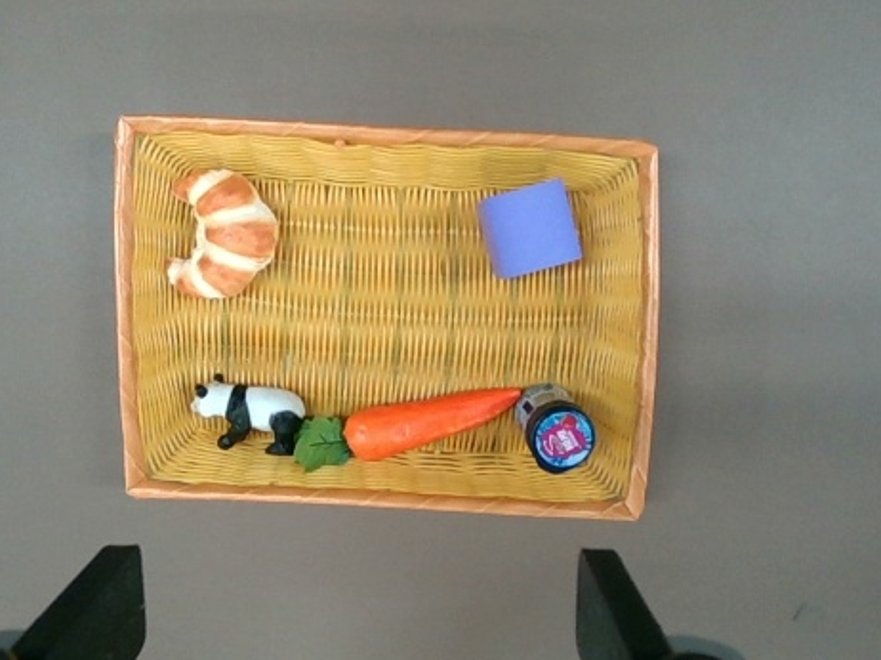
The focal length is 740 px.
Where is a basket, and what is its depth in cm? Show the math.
Location: (382, 306)
Opposite edges: (118, 305), (654, 330)
Apparent span = sqrt((654 - 118)^2 + (330 - 305)^2) = 537 px
Actual span: about 39.5 cm
Distance = focal length * actual span / apparent span = 740 * 39.5 / 537 = 54.4 cm
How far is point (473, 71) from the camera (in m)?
0.59
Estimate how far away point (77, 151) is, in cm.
59.5
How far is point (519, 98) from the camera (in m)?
0.59
